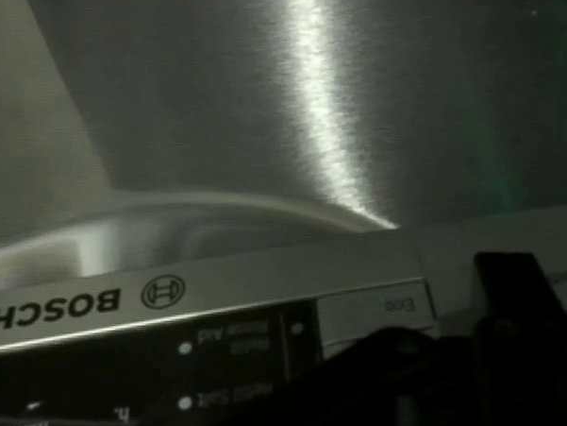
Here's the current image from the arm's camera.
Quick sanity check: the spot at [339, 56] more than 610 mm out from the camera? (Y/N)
N
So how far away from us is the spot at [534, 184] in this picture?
225 mm
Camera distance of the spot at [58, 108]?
301 mm
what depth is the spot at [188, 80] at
303 mm
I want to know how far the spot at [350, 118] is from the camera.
267 mm
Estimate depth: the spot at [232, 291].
187 mm
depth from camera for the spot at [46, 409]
174 mm
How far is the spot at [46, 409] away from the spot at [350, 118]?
150 mm
